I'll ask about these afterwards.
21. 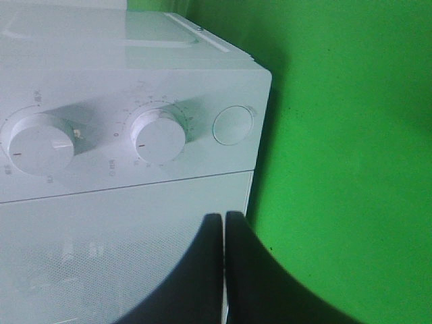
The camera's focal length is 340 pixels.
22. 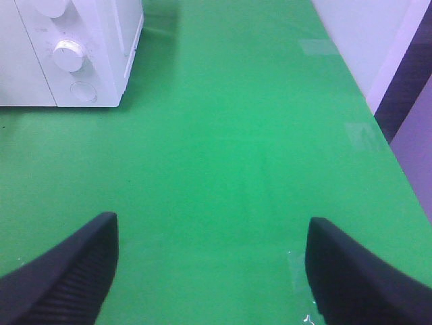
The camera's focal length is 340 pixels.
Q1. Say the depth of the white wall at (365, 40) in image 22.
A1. approx. 56.5 centimeters

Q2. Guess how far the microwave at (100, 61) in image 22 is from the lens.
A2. approx. 45.1 centimeters

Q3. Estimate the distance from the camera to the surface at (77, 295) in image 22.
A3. approx. 8.5 centimeters

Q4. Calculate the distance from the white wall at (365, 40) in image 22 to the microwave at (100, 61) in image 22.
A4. approx. 42.1 centimeters

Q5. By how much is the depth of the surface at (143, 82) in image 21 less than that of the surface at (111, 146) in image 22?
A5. 25.1 centimeters

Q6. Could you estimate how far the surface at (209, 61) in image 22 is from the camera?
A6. approx. 63.0 centimeters

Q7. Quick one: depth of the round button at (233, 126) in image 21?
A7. approx. 26.7 centimeters

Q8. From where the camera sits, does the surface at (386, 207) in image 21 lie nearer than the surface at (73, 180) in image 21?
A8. yes

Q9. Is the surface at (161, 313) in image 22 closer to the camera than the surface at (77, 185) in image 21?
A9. no

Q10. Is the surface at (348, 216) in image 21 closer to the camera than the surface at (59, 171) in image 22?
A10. yes

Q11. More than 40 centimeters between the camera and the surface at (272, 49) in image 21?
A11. no

